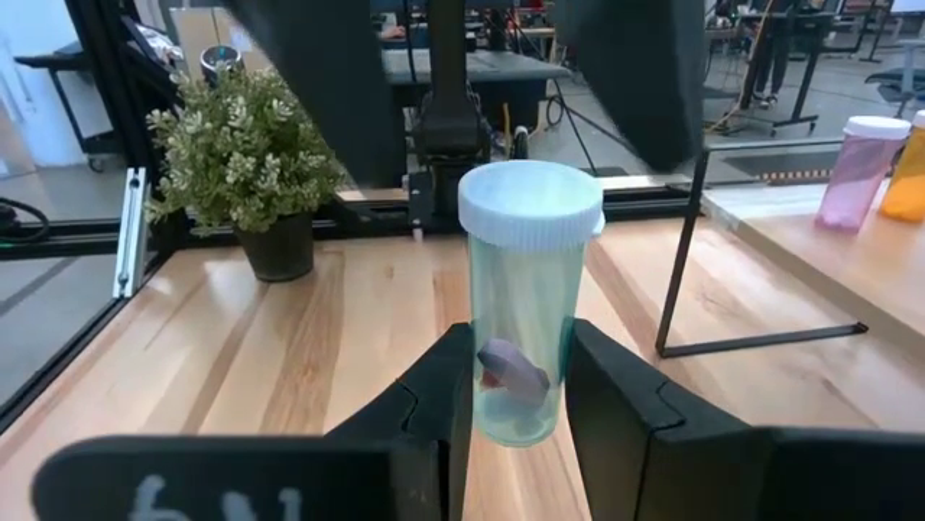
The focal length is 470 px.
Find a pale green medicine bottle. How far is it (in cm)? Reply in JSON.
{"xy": [528, 319], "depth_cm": 9.2}
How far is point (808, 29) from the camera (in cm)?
393.8
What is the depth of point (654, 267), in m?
0.54
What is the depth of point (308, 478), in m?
0.04
